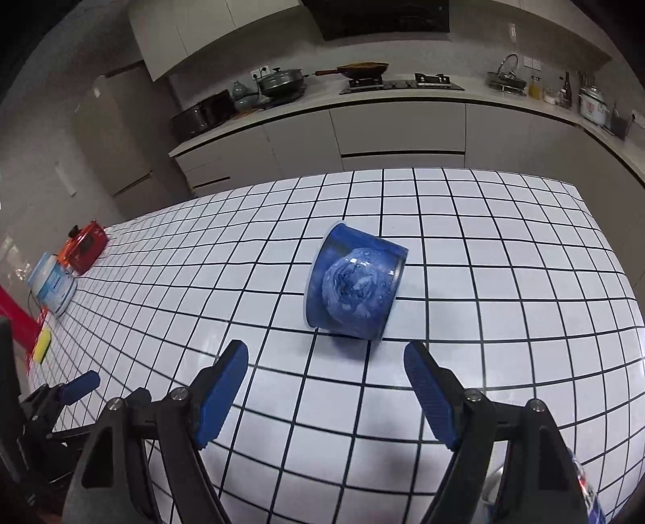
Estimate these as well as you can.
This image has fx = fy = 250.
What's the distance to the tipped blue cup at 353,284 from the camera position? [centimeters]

Estimated at 14.2 cm.

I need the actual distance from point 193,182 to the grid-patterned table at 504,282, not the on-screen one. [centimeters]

They're about 217.8 cm apart.

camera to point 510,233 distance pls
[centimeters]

I'd estimate 21.5 cm.

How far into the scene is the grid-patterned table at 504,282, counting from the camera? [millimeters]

184 mm or so.

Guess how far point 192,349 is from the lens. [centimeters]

22.2 cm from the camera.

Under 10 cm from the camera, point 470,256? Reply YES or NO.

NO.

